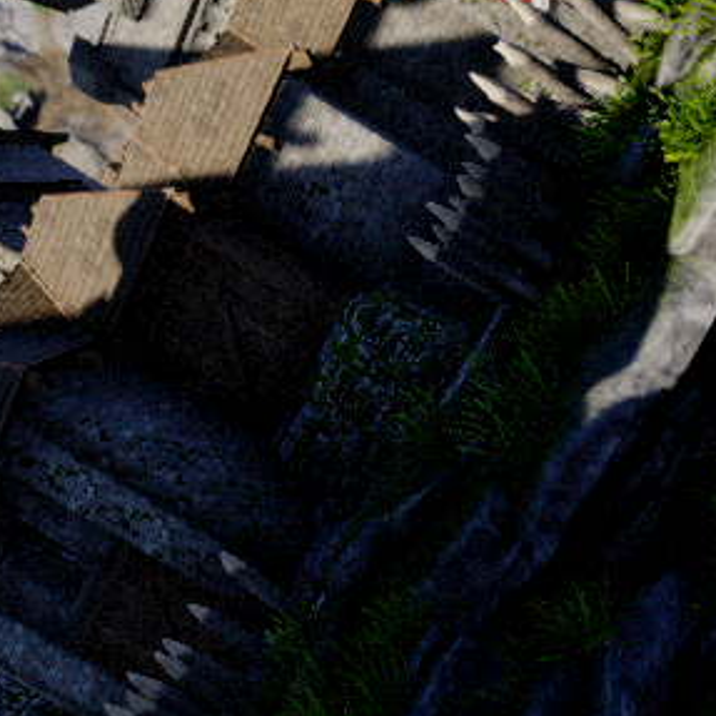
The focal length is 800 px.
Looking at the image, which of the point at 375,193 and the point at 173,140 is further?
the point at 173,140

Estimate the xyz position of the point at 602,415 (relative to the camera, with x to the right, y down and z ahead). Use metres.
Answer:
(2.60, 0.66, 8.40)

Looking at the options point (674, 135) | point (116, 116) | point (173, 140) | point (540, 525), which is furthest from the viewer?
point (116, 116)

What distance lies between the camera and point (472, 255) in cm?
1177

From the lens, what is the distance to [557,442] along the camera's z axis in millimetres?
8494

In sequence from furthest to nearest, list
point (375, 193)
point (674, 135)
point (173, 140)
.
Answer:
point (173, 140)
point (375, 193)
point (674, 135)

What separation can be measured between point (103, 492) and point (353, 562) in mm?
5365

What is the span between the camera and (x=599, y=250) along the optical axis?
31.8 feet

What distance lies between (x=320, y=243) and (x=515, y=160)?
310 inches

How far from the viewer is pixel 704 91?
9.60 meters

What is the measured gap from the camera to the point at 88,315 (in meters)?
16.5

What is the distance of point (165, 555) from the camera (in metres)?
13.7

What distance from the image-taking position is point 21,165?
84.4ft

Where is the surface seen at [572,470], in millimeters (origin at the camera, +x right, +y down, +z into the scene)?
(2298, 1248, 8365)

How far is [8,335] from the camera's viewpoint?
16.4 metres

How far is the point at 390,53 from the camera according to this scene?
20.2 meters

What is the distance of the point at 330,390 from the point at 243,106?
21.9 ft

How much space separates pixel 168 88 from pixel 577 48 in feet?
36.4

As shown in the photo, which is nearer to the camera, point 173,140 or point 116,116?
point 173,140

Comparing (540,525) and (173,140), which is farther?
(173,140)

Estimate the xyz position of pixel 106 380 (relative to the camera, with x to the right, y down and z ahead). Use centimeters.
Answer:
(-472, 55, 1529)

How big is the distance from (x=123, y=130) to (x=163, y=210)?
212 feet

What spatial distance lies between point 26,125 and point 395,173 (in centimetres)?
7379
